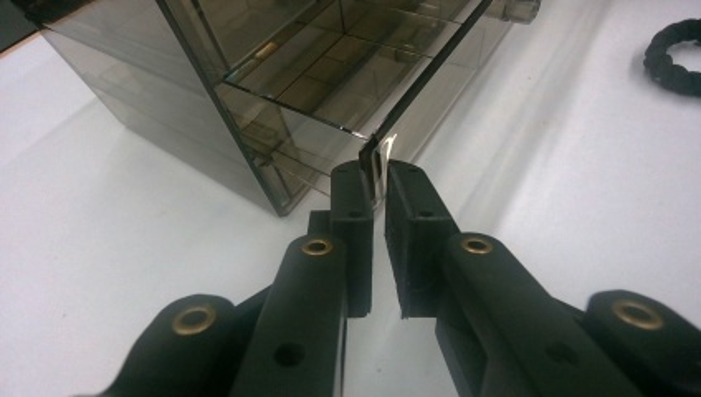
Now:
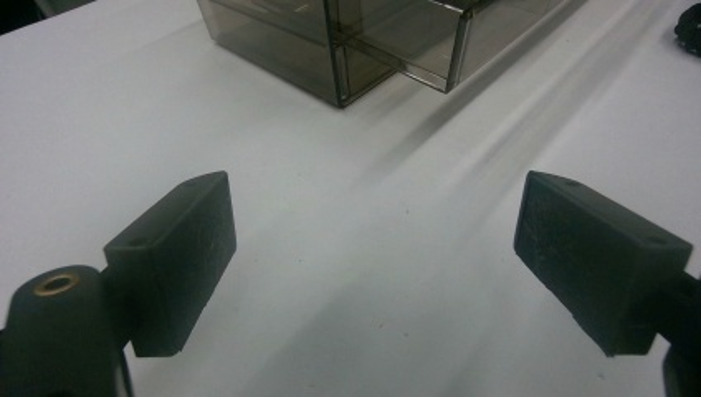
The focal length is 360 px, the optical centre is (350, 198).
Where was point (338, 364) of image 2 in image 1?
out of view
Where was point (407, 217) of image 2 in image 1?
[376, 377]
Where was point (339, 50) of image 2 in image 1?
[266, 166]
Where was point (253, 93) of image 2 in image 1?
[178, 199]
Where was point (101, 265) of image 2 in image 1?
out of view
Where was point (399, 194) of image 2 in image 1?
[362, 341]
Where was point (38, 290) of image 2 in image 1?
on the gripper
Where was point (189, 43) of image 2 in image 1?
[96, 128]
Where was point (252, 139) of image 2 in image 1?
[182, 274]
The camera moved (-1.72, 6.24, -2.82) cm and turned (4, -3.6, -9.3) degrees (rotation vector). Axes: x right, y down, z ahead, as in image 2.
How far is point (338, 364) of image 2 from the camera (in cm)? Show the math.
Match in image 1: out of view, so can't triangulate
Depth by eye: about 11.0 cm
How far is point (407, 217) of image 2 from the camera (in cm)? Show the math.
Match in image 1: (376, 377)
Lens distortion: small
Without the rotation = (376, 377) rotated by (-4, 3.6, 9.3) degrees = (368, 414)
Parallax in y = 414 - 217 = 197 px
Pixels from centre = 414 - 198 = 216 px
Depth = (focal length * move down - pixels from centre * move ahead) / parallax = (360 * 6.24 - 216 * (-2.82)) / 197 = (2246.4 - (-609.12)) / 197 = 2855.52 / 197 = 14.5 cm
